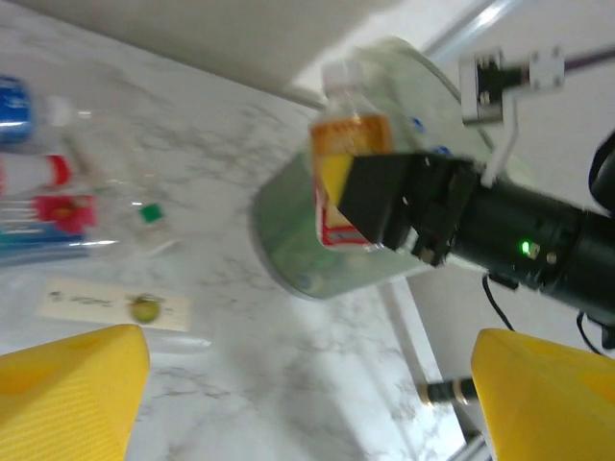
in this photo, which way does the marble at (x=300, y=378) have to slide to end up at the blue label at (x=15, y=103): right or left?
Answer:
left
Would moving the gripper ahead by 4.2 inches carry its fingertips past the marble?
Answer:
nope
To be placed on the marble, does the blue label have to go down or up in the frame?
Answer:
down
